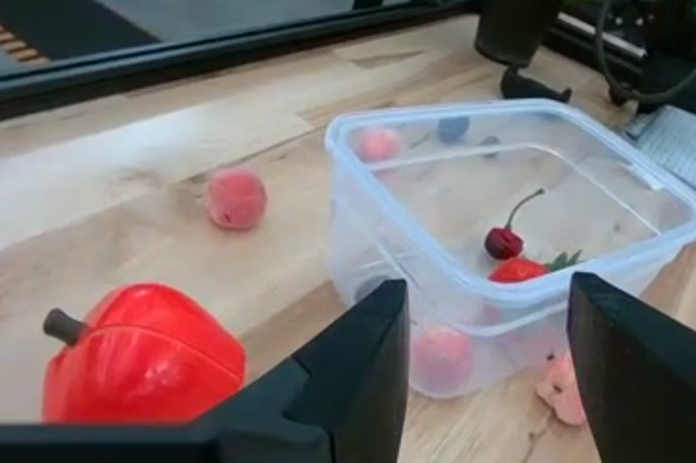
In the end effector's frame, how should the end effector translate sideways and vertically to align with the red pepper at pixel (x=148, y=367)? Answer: Move the gripper 96 millimeters to the left and 57 millimeters down.
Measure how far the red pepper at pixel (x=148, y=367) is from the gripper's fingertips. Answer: My estimate: 127 millimeters.
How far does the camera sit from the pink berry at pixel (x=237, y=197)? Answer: I'd say 308 millimeters.
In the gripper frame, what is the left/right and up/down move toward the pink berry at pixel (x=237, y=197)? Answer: Aligning the claw with the pink berry at pixel (x=237, y=197) in the gripper frame takes 108 millimeters to the left and 50 millimeters down.
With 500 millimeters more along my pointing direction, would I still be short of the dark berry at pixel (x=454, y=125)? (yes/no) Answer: No.
